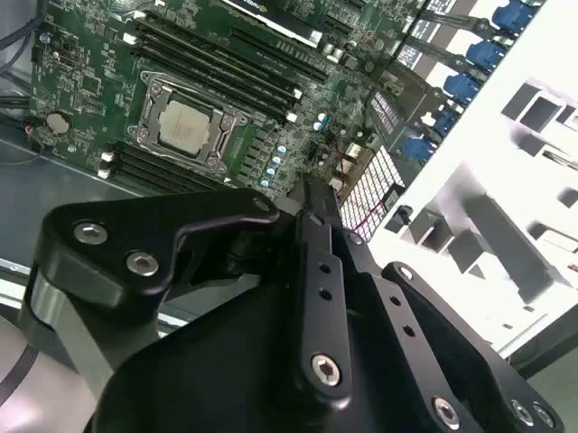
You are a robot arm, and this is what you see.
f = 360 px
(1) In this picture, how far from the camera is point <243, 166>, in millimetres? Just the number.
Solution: 358
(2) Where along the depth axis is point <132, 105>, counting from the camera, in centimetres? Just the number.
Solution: 33.4
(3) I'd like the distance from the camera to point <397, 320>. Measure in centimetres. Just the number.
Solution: 8.6
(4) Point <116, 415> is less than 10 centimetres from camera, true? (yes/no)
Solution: Yes.
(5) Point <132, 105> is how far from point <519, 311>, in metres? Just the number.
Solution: 0.543
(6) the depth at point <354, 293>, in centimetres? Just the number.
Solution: 10.5
